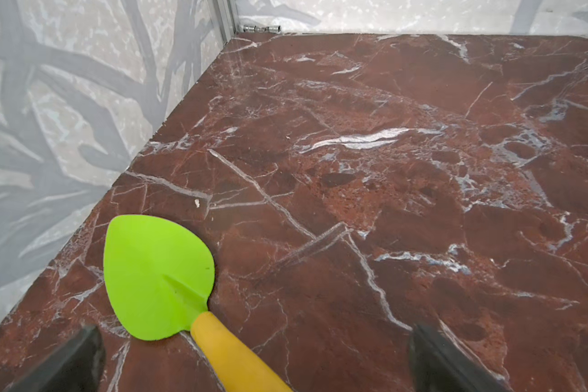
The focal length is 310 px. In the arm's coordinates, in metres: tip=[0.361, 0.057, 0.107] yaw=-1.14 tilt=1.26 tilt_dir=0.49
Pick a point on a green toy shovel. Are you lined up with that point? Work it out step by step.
Green toy shovel: at (158, 277)
Spot straight below the gripper: (280, 390)
Offset right in the picture ≈ -0.089 m
Offset up in the picture ≈ 0.073 m
Picture right, in the arm's axes = (cos(yaw), sin(yaw)) = (cos(-1.14), sin(-1.14)) = (0.418, -0.909)
Picture up, in the arm's axes = (-sin(yaw), cos(yaw)) = (0.909, 0.418)
Move = offset right · picture right + offset up · picture up = -0.089 · (0.418, -0.909) + 0.073 · (0.909, 0.418) = (0.029, 0.111) m
Target = tip + move = (0.361, 0.057) + (0.029, 0.111) = (0.390, 0.168) m
Distance to move = √(0.029² + 0.111²) = 0.115 m
Lined up (within 0.02 m)? 0.115 ≥ 0.02, so no
